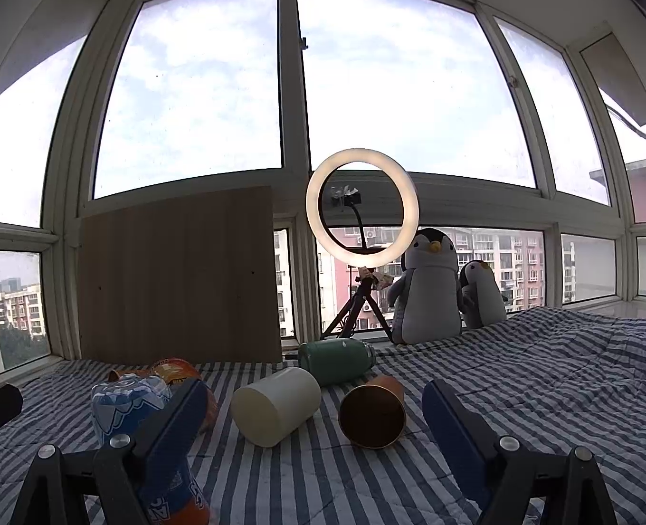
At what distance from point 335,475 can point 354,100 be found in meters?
0.878

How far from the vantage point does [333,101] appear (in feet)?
2.500

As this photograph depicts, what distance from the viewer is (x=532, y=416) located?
24.9 cm

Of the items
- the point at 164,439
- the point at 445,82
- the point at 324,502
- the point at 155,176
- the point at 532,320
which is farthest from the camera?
the point at 445,82

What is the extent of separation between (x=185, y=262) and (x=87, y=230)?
1.084ft

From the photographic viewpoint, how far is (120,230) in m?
0.608

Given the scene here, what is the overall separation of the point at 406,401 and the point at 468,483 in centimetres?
33.3

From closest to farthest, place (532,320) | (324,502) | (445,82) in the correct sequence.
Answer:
(324,502) → (532,320) → (445,82)

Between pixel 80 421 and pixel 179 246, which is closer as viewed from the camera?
pixel 80 421

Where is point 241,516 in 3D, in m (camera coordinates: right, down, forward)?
(-0.062, 0.193, 0.155)

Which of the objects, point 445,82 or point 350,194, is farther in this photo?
point 445,82

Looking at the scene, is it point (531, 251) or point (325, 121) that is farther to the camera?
point (531, 251)

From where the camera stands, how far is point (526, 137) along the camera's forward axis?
0.862m

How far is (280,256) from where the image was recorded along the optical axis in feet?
2.393

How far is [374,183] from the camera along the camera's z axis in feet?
2.288

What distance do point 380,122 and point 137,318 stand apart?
2.721ft

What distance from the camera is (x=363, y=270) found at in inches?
24.49

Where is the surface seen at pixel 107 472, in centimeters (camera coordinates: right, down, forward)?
(-5.4, 5.1, 4.4)

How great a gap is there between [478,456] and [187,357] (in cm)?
64.1

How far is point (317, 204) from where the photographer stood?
0.645m

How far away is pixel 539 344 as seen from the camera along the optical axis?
470mm

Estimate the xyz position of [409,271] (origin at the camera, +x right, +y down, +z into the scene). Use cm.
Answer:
(20.9, 1.8, 69.4)

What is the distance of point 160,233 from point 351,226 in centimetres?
45.4
